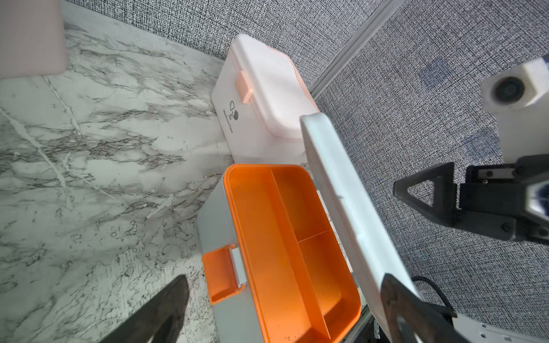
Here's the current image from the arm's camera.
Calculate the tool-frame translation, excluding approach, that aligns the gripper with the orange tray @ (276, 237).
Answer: 0.5 cm left / 9.0 cm down
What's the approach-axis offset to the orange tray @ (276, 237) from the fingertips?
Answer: 12.2 cm
